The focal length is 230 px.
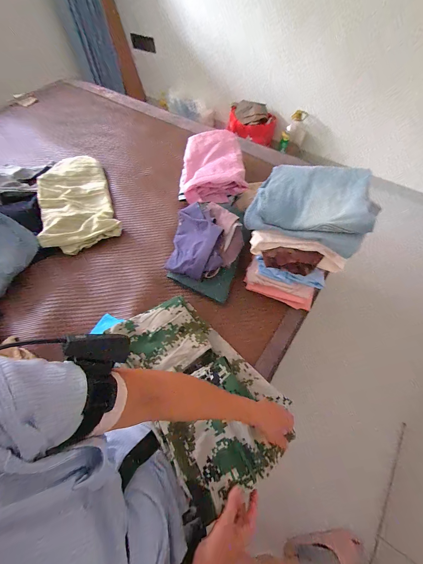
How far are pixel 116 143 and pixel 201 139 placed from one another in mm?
557

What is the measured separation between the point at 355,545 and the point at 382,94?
2.261 meters

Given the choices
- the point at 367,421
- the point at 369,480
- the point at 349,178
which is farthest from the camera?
the point at 367,421

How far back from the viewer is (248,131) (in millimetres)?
1727

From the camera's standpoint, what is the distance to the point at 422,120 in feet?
4.904

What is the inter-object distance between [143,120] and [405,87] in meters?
1.607

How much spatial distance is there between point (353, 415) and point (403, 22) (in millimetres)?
2015

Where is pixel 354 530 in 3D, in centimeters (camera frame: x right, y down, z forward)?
(47.6, 83.0, 77.3)

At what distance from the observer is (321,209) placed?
477mm

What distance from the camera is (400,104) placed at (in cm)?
148.7

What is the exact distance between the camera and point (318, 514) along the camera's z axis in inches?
33.73

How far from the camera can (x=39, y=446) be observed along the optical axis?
0.661 ft

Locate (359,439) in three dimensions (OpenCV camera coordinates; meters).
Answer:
(0.640, 0.679, 1.002)

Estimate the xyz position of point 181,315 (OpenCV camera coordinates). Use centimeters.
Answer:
(-7.5, 8.2, 56.8)

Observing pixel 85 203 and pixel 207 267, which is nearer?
pixel 207 267

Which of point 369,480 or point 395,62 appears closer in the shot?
point 369,480

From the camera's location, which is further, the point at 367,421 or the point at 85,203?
the point at 367,421

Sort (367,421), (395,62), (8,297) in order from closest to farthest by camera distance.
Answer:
(8,297) < (367,421) < (395,62)

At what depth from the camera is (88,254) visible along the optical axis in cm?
72.5

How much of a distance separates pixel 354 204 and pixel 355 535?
3.423ft

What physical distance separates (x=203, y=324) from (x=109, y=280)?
0.334m

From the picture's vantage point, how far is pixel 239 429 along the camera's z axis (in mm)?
446

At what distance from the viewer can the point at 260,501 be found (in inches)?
38.08
